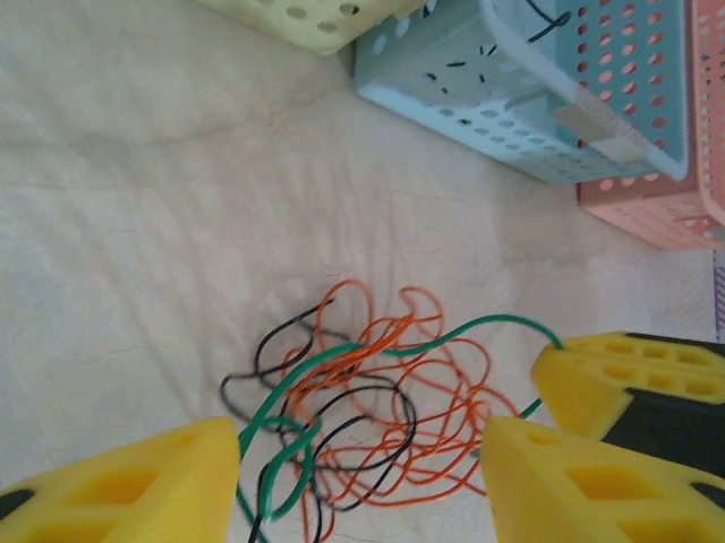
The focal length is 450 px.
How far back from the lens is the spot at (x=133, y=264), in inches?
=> ~6.1 inches
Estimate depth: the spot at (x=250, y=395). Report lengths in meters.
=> ~0.177 meters
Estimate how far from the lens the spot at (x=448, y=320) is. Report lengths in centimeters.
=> ~25.1 centimeters
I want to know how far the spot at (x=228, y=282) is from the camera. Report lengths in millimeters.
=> ~174 millimeters
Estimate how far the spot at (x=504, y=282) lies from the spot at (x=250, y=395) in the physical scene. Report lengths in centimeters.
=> ~18.1 centimeters
